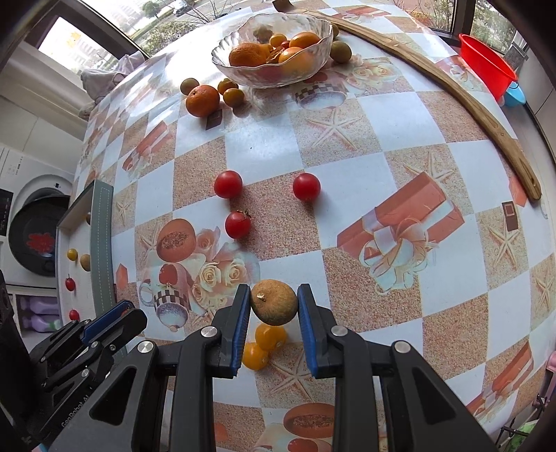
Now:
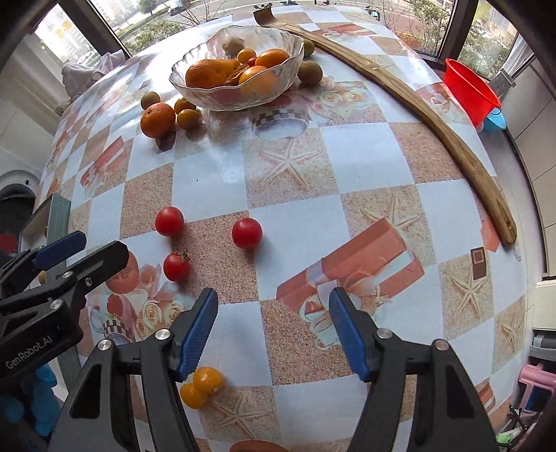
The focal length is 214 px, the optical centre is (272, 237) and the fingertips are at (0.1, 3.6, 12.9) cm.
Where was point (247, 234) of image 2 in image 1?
[307, 186]
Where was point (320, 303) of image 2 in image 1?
[377, 248]
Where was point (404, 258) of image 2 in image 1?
[445, 207]
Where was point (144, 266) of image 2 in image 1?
[201, 230]
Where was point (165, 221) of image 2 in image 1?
[225, 183]
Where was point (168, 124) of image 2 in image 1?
[213, 103]
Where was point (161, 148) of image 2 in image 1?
[209, 125]
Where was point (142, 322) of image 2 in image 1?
[199, 286]
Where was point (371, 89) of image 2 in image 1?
[396, 64]
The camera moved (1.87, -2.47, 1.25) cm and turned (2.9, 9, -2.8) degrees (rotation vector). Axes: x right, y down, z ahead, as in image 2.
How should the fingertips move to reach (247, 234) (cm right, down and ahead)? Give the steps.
Same point in image 1: (307, 186)
Lens distortion: small
Corrected for the turn = (307, 186) rotated by (-2.9, -9, 2.8) degrees = (275, 199)
Parallax in y = 199 - 234 = -35 px
Pixels from centre = 199 - 237 = -38 px
Depth = (focal length * move down - pixels from centre * move ahead) / parallax = (214 * (-2.47) - (-38) * 1.25) / (-35) = (-528.58 - (-47.5)) / (-35) = -481.08 / (-35) = 13.7 cm
Right of the camera = (x - centre x) * depth / focal length = (247 - 272) * 13.7 / 214 = -1.6 cm
Down from the camera = (y - centre y) * depth / focal length = (234 - 237) * 13.7 / 214 = -0.2 cm
Offset = (right, down, depth) - fingertips = (-1.6, -0.2, 13.7) - (0.1, 3.6, 12.9) = (-1.7, -3.8, 0.8) cm
Between the fingers? no
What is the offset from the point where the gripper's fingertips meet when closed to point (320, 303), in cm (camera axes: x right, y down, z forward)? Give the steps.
Same point in image 1: (377, 248)
Lens distortion: small
Corrected for the turn = (377, 248) rotated by (-2.9, -9, 2.8) degrees = (337, 262)
Parallax in y = 262 - 303 = -41 px
Pixels from centre = 262 - 237 = 25 px
Depth = (focal length * move down - pixels from centre * move ahead) / parallax = (214 * (-2.47) - 25 * 1.25) / (-41) = (-528.58 - 31.25) / (-41) = -559.83 / (-41) = 13.7 cm
Right of the camera ~ 3.2 cm
Down from the camera ~ 4.4 cm
Offset = (right, down, depth) - fingertips = (3.2, 4.4, 13.7) - (0.1, 3.6, 12.9) = (3.1, 0.8, 0.8) cm
Between the fingers? maybe
